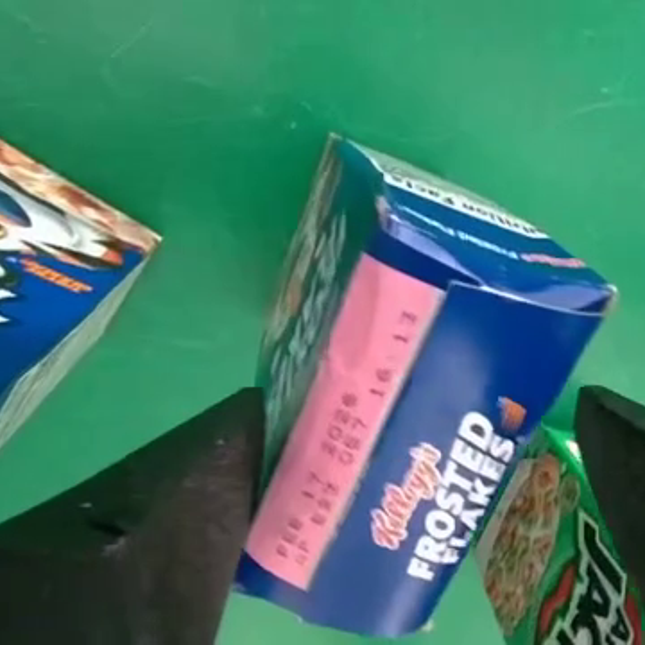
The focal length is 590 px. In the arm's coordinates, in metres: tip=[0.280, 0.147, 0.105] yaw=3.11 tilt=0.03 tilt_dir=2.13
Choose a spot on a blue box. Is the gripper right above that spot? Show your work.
Blue box: at (420, 430)
Where the gripper would land: (439, 419)
Offset right in the picture ≈ -0.005 m
Offset up in the picture ≈ 0.010 m
Picture right, in the arm's axes = (cos(yaw), sin(yaw)) = (cos(3.11), sin(3.11)) = (-1.000, 0.032)
Picture up, in the arm's axes = (-sin(yaw), cos(yaw)) = (-0.032, -1.000)
Move = offset right · picture right + offset up · picture up = -0.005 · (-1.000, 0.032) + 0.010 · (-0.032, -1.000) = (0.005, -0.010) m
Goal = tip + move = (0.280, 0.147) + (0.005, -0.010) = (0.285, 0.137) m
Length of the move = √(0.005² + (-0.010)²) = 0.011 m
Lined up (within 0.02 m)? 0.011 < 0.02, so yes
